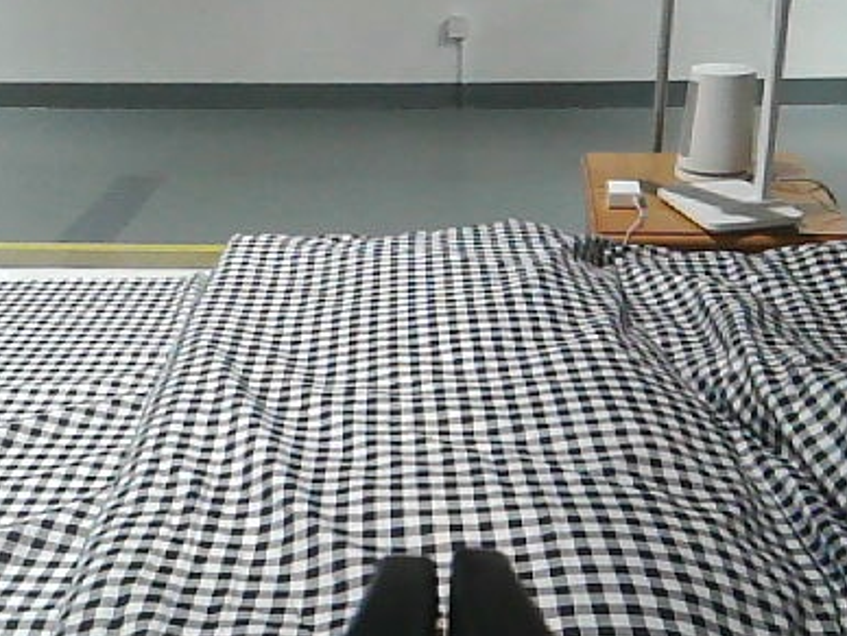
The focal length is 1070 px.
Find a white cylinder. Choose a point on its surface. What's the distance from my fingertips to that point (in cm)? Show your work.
Where the fingertips would meet: at (441, 633), depth ≈ 12.0 cm
White cylinder: at (717, 123), depth ≈ 183.7 cm
Forward = object depth - fingertip depth = 183.7 - 12.0 = 171.7 cm
Right of the fingertips ≈ 47.0 cm
Down from the fingertips ≈ -44.0 cm
Total distance = sqrt(forward^2 + right^2 + down^2) = sqrt(171.7^2 + 47.0^2 + (-44.0)^2) = 183.4 cm
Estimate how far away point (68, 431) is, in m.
1.099
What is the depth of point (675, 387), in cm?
101.8
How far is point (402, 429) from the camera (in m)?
0.932
